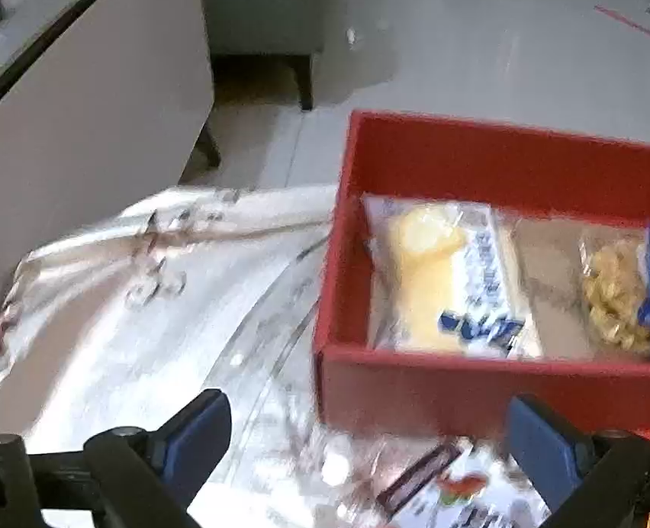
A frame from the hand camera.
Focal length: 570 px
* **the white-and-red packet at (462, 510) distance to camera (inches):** 9.0
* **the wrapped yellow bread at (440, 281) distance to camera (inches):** 11.4
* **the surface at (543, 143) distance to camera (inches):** 13.3
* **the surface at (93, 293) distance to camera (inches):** 12.5
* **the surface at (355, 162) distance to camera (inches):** 12.5
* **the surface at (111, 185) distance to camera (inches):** 18.7
